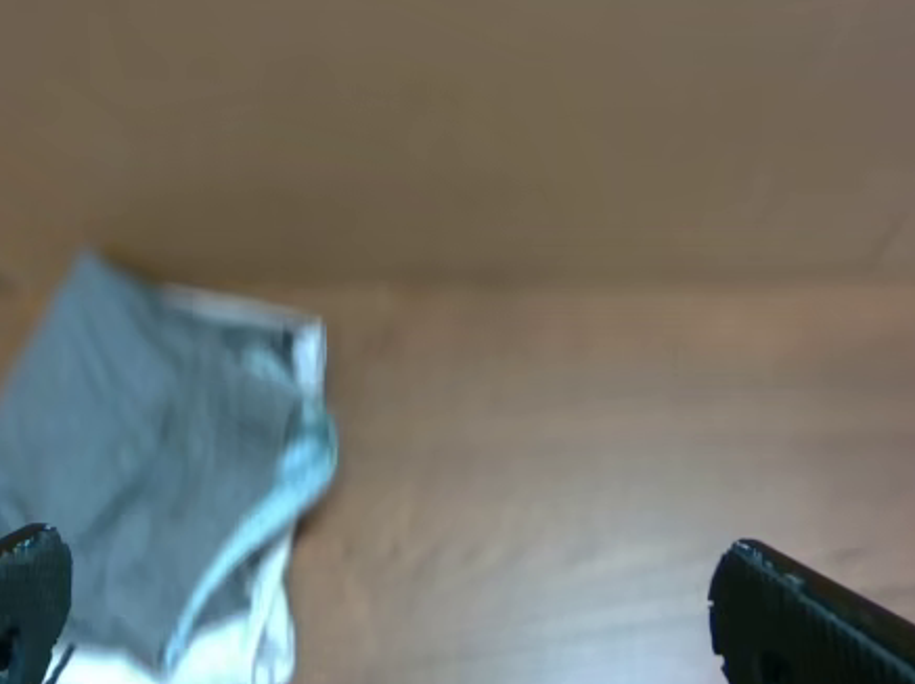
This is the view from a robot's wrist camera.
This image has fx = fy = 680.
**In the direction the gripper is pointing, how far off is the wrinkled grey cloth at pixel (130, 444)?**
Approximately 32.7 cm.

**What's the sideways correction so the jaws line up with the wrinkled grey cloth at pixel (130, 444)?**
19.0 cm to the left.

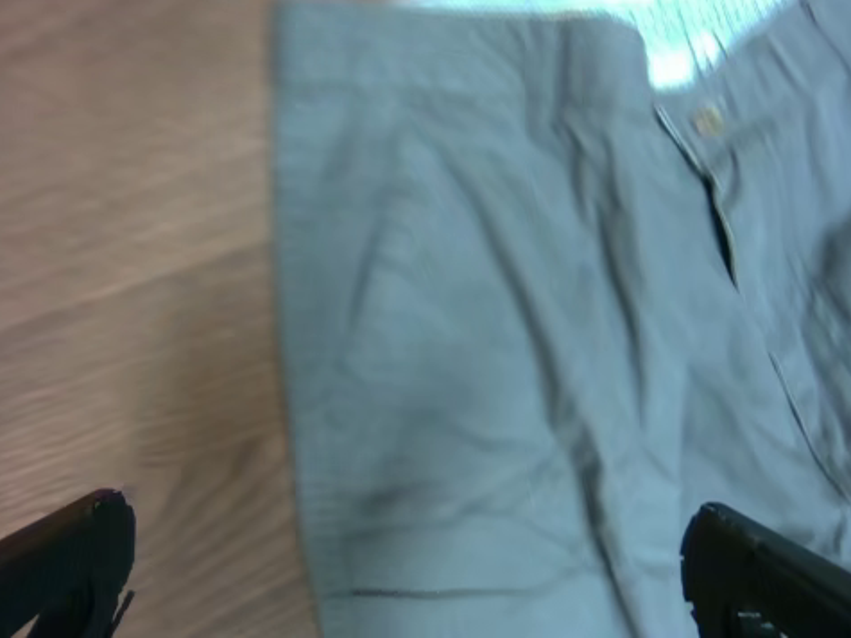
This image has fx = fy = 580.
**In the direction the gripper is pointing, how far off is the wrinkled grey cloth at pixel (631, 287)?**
Approximately 20.1 cm.

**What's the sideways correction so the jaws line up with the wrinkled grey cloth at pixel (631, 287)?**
11.1 cm to the right.

